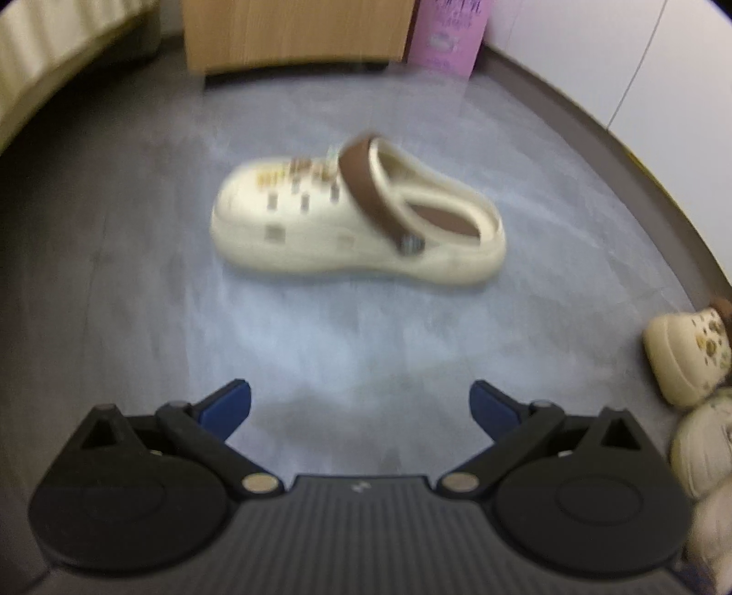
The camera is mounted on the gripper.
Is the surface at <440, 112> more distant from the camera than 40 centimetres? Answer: yes
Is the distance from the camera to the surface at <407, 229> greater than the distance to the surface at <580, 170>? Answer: no
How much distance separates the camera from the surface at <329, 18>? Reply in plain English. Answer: Roughly 42.9 centimetres from the viewpoint.
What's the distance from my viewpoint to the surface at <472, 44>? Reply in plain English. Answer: The depth is 59.5 centimetres.
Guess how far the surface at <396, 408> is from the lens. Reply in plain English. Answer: Its depth is about 23.0 centimetres.
